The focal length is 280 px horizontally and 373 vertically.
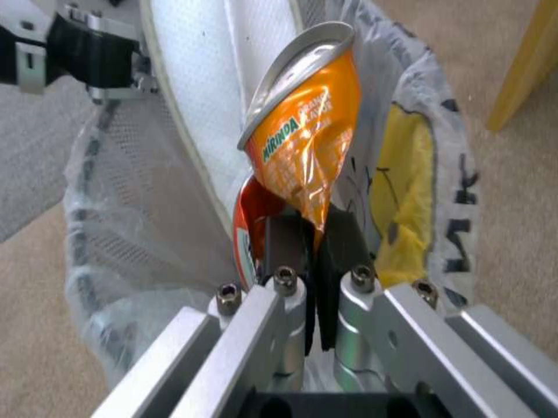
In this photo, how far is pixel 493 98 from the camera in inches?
22.46

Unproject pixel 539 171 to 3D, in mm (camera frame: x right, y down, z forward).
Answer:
(445, -48, 474)

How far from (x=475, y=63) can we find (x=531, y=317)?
0.45 meters

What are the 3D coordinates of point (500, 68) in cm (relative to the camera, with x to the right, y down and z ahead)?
(48.6, -23.3, 61.0)

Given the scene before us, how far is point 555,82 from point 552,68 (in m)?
0.03

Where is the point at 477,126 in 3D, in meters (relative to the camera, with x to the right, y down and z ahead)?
(0.387, -0.121, 0.542)

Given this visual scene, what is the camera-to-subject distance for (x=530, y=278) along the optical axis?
399mm

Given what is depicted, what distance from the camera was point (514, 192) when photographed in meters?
0.46

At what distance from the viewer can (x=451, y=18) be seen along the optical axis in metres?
0.72

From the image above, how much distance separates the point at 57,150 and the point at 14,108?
0.30 meters

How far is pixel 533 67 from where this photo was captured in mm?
483

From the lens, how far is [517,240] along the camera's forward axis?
0.43m

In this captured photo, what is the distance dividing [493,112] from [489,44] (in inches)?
8.09

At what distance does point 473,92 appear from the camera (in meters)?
0.59

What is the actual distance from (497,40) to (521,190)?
1.148 feet

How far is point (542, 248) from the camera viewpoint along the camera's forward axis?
0.41 metres

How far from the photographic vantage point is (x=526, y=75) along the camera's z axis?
0.48 metres

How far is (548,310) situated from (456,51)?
0.48m
